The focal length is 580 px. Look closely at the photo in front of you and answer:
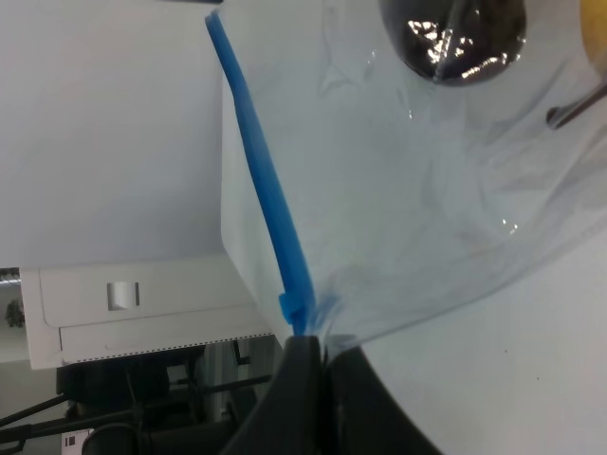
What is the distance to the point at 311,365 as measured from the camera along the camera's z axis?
0.330 ft

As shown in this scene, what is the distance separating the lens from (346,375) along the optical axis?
9.8 cm

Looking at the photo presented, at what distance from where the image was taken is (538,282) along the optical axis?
0.255m

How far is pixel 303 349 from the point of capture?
0.351ft

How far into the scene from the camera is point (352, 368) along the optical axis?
0.101 m

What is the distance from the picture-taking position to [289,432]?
8.1cm

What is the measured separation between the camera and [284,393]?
0.301ft

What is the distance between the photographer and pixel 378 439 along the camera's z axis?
8.1cm

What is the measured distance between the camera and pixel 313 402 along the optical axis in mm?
92
